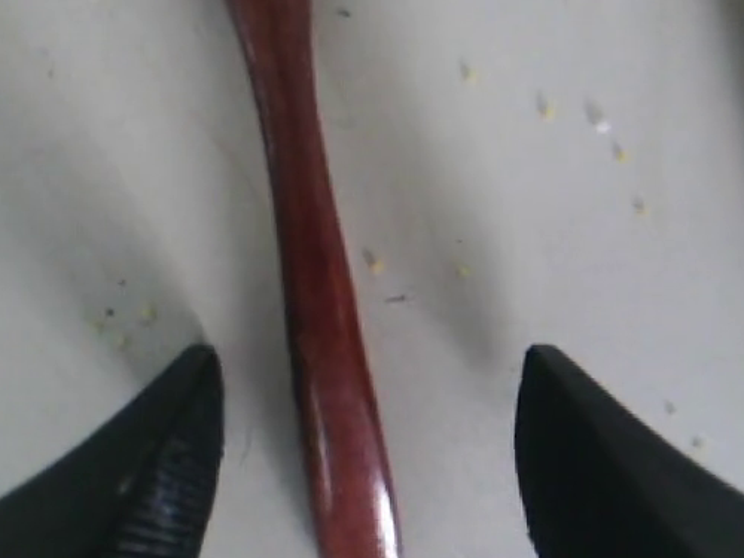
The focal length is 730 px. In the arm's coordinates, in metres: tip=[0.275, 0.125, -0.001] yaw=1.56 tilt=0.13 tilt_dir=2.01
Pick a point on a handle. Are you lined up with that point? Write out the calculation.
Handle: pixel (305, 220)
Going straight down, the gripper lands at: (369, 393)
Offset right in the picture ≈ -0.011 m
Offset up in the picture ≈ 0.030 m
Picture right, in the arm's axes = (cos(yaw), sin(yaw)) = (cos(1.56), sin(1.56)) = (0.011, 1.000)
Picture up, in the arm's axes = (-sin(yaw), cos(yaw)) = (-1.000, 0.011)
Move = offset right · picture right + offset up · picture up = -0.011 · (0.011, 1.000) + 0.030 · (-1.000, 0.011) = (-0.030, -0.011) m
Goal = tip + move = (0.275, 0.125) + (-0.030, -0.011) = (0.245, 0.114) m
Distance to move = √((-0.030)² + (-0.011)²) = 0.032 m
Lined up (within 0.02 m)? 0.032 ≥ 0.02, so no
